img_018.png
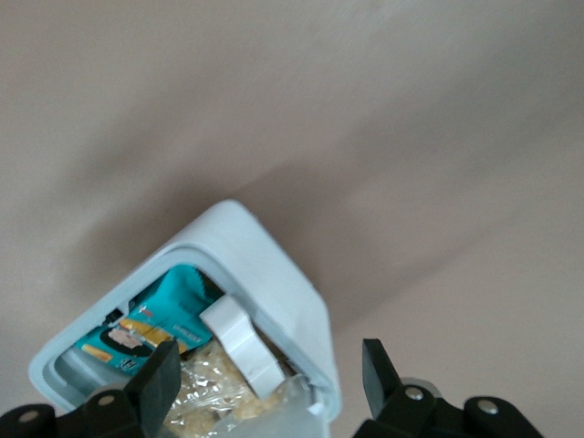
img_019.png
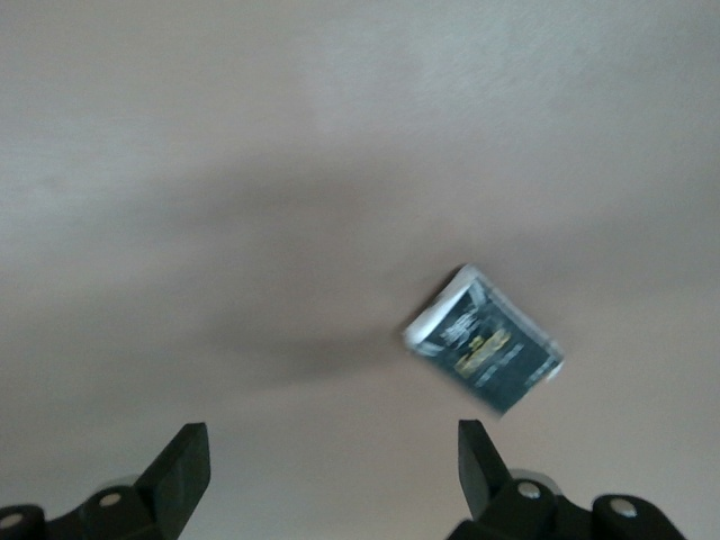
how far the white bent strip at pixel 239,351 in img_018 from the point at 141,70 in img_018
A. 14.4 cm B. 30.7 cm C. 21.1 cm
C
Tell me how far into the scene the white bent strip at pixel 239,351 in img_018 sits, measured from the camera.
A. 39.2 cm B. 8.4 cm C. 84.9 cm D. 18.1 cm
D
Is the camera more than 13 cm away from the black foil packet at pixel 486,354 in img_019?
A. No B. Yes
B
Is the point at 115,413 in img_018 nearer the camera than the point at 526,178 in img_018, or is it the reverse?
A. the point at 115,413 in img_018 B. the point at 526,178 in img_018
A
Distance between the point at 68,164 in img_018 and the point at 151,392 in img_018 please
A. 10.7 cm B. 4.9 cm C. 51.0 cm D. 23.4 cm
D
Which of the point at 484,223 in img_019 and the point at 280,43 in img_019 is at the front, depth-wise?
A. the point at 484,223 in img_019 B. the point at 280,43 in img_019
B
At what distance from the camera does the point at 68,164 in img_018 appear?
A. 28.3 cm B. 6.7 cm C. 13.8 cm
A
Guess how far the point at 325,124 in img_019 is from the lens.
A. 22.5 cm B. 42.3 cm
A
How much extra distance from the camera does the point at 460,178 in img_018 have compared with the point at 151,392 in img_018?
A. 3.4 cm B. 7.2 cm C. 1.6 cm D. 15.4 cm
D
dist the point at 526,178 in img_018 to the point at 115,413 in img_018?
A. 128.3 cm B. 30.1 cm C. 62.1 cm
B
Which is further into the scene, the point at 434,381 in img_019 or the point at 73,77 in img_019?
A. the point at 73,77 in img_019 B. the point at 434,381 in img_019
B
